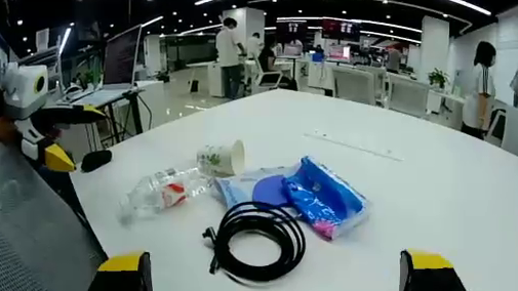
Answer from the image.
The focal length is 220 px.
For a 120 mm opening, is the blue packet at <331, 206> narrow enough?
yes
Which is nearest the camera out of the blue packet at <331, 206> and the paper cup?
the blue packet
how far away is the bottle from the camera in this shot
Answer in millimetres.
320 mm
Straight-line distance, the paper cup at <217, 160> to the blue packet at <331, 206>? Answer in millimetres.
223 mm
